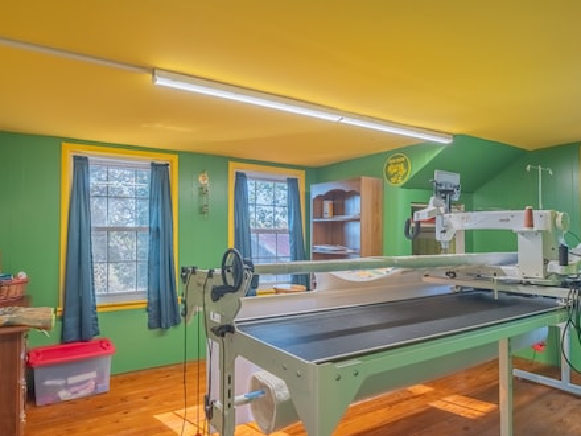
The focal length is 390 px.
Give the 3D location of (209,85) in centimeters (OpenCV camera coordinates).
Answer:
(-49, -80, 235)

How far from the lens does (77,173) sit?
3.60 m

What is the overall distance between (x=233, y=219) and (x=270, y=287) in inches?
42.0

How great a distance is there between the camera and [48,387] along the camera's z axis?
306cm

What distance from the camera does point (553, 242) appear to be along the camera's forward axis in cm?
258

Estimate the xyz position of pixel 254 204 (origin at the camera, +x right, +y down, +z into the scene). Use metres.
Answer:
(-0.48, -0.17, 4.97)

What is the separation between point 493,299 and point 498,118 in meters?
1.57

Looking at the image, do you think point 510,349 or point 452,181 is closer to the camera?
point 510,349

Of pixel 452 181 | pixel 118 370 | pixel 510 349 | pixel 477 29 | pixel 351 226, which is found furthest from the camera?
pixel 351 226

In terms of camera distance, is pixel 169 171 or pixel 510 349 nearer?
pixel 510 349

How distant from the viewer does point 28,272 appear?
3.38 metres

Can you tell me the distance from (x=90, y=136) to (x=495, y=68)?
3.28 meters

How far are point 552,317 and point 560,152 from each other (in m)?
2.80

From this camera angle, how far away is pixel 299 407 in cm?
122

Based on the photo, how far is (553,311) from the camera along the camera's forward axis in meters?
2.22

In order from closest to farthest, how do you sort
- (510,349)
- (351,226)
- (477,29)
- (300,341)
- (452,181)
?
(300,341)
(477,29)
(510,349)
(452,181)
(351,226)

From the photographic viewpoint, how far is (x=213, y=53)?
2015 millimetres

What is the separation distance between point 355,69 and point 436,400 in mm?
2780

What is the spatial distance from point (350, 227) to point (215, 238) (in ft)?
5.47

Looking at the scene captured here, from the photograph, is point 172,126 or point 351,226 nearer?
point 172,126

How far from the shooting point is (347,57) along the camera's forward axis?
212cm

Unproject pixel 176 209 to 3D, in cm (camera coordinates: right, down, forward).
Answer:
(-124, -9, 414)

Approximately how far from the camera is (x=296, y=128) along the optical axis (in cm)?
346
